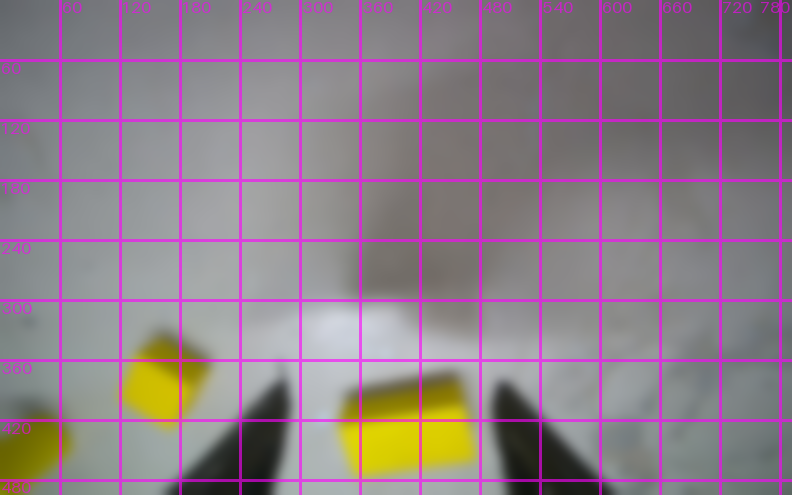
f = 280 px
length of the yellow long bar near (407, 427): 2.4 in.
